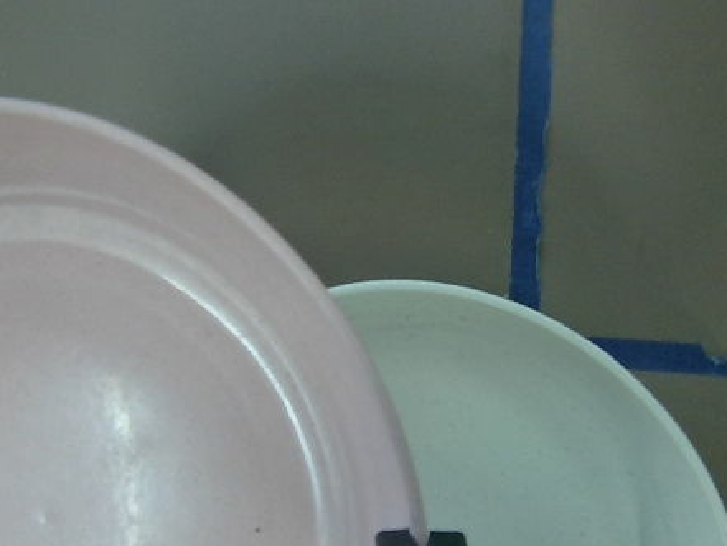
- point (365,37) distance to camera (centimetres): 25
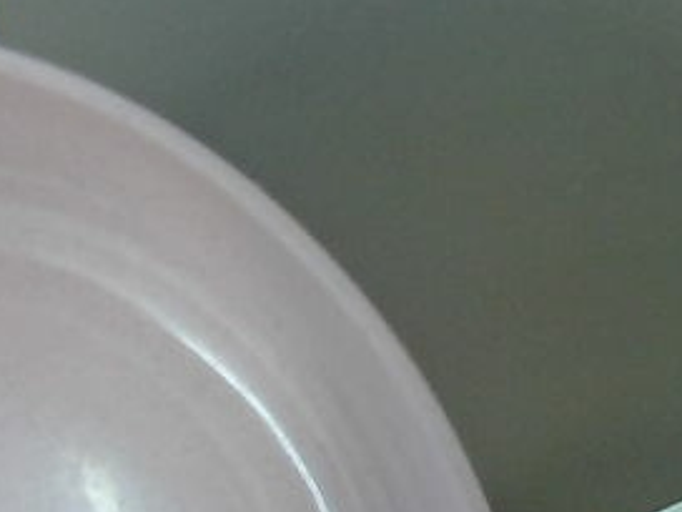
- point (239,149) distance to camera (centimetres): 30
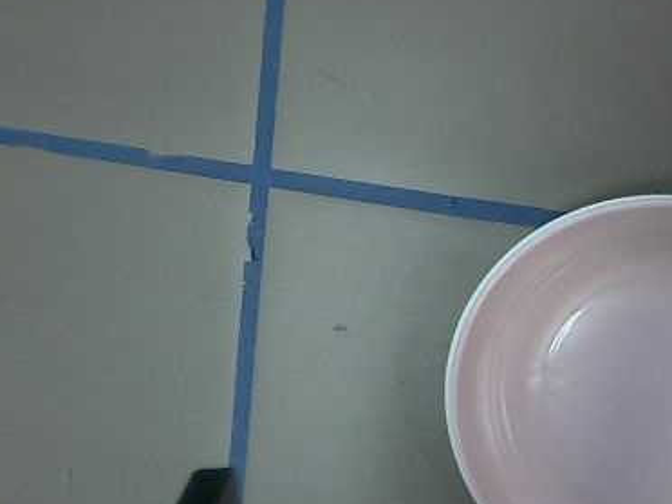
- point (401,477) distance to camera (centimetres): 45
